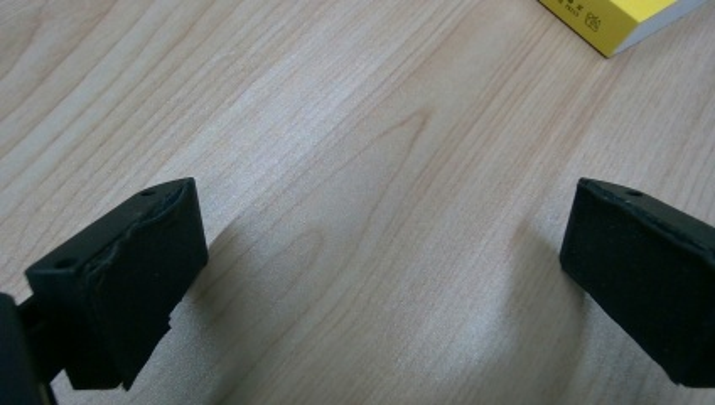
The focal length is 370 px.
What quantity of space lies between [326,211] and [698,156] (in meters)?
0.112

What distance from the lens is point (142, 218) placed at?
2.57 inches

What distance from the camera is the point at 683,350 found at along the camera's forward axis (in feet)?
0.197

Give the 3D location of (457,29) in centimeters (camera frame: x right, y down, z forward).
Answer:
(3.5, -6.0, 12.7)

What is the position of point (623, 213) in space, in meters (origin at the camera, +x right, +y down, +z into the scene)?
(0.050, 0.002, 0.068)

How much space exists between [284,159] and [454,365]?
71 mm

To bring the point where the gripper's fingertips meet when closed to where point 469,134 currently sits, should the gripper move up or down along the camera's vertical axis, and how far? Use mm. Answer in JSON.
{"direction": "up", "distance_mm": 23}

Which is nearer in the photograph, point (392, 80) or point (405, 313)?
point (405, 313)

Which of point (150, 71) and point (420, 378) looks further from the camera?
point (150, 71)

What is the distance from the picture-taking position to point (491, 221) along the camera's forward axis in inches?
3.96

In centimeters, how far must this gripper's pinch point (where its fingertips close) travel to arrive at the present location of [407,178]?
1.2

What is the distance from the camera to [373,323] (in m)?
0.090

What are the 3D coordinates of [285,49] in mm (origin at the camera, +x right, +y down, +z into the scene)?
(-24, -51, 122)

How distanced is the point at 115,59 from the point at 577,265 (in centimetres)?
14.9

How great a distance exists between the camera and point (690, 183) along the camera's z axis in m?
0.105

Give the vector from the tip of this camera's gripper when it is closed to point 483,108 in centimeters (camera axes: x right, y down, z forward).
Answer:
(2.9, -3.1, 0.3)

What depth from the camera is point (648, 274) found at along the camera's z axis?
0.212ft

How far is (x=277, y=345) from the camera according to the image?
3.48 inches

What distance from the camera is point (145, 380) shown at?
8.5cm

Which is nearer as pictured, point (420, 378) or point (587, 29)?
point (420, 378)

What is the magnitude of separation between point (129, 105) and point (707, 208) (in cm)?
17.2

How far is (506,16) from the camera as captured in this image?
12.9 cm

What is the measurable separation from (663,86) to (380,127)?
0.094 meters

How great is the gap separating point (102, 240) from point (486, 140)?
0.098m

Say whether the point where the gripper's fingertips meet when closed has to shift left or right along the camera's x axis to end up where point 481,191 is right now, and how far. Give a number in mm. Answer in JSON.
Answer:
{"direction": "right", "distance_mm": 25}
